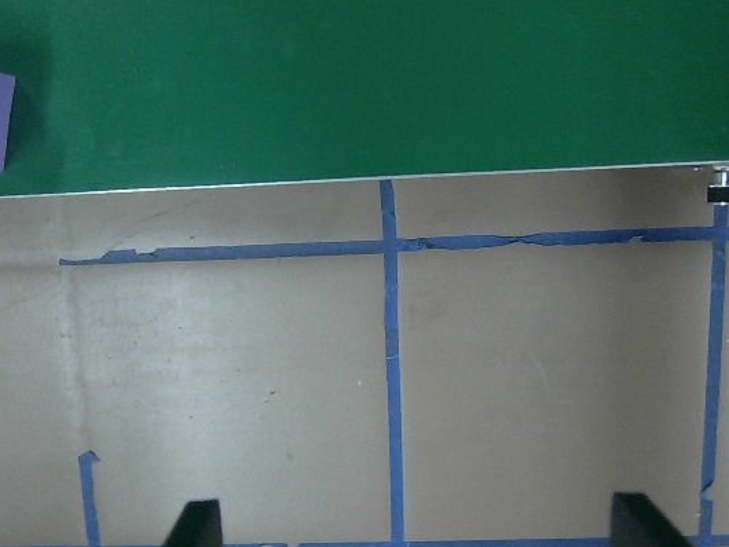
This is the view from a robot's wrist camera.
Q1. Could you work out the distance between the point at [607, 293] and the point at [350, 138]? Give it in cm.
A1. 22.7 centimetres.

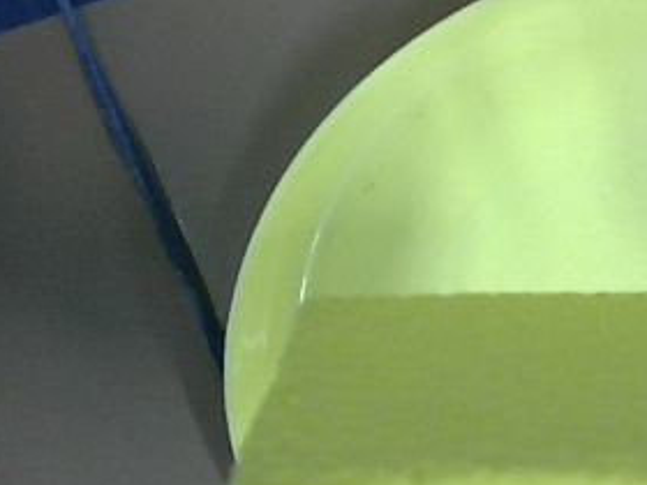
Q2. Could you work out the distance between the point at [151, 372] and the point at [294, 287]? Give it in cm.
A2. 4.3 centimetres.

